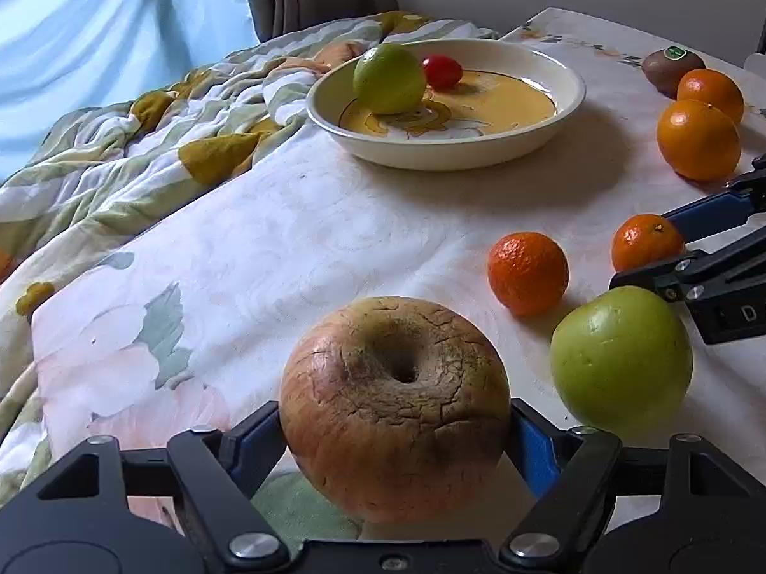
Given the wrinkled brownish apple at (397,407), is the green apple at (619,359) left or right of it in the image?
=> right
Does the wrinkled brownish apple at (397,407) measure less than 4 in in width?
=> yep
